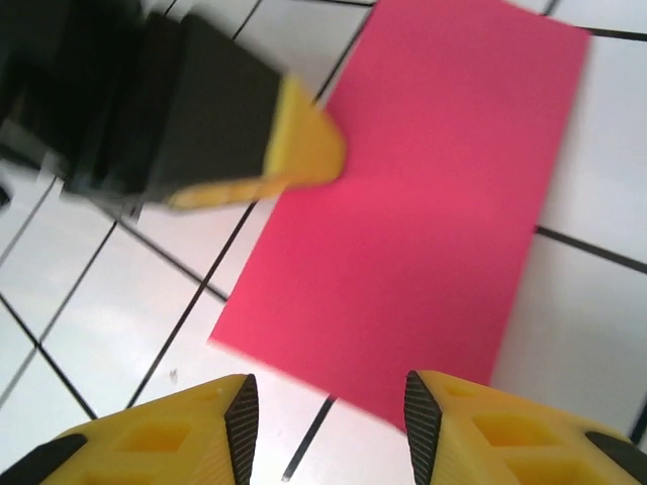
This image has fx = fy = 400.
Query: Along the approach direction, how far is the pink sheet @ (382, 273) past the fingertips in cm?
Result: 6.1 cm
Query: Relative to my fingertips, how far to the side is the pink sheet @ (382, 273) in cm?
Result: 2.0 cm right
